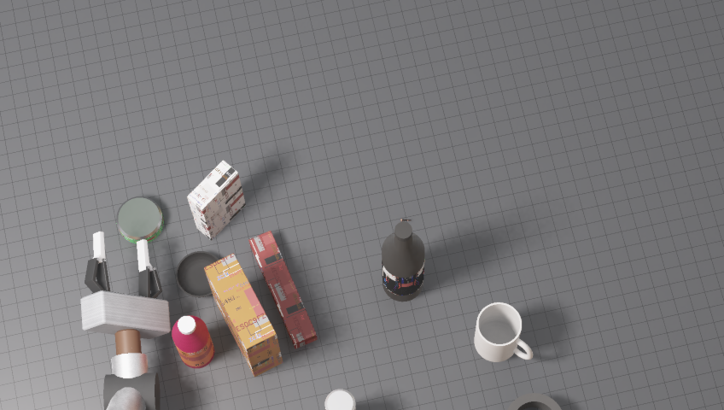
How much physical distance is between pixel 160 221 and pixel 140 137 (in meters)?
0.19

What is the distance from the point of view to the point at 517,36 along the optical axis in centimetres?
360.0

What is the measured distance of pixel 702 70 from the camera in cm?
357.0

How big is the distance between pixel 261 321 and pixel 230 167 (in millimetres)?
298

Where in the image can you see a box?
(283,289)

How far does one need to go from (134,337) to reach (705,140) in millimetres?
1135

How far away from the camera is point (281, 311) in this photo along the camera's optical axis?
338.9cm

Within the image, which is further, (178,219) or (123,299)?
(178,219)

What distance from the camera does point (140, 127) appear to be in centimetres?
355.1

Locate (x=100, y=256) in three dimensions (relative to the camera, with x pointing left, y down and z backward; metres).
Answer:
(0.457, 0.090, -3.262)

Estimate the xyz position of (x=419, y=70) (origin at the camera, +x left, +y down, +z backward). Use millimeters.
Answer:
(-110, -258, -3580)

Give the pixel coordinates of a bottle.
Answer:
(193,342)

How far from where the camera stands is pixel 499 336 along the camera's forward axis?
339.9cm

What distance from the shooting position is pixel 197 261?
3454 mm

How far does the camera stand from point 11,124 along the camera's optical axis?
355.8cm

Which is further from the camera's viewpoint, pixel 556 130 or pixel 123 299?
pixel 556 130

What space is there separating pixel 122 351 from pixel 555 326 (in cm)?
78.7

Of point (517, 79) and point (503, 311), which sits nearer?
point (503, 311)

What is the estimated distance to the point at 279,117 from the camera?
11.658 ft
